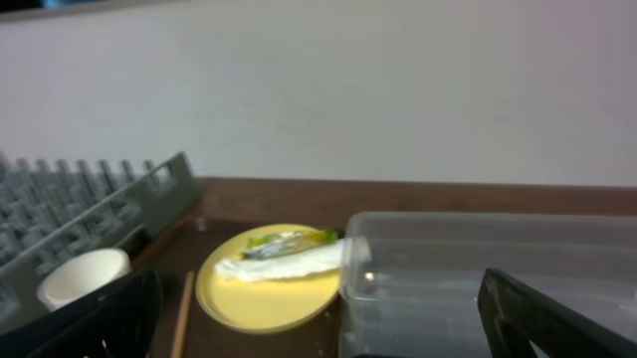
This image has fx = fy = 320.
> Along the horizontal axis of the image, is the round yellow plate at column 260, row 307 left or right of the white bowl at column 94, row 268?
a. left b. right
b.
> is the wooden chopstick at column 184, row 307 right of the gripper?
a. No b. Yes
a.
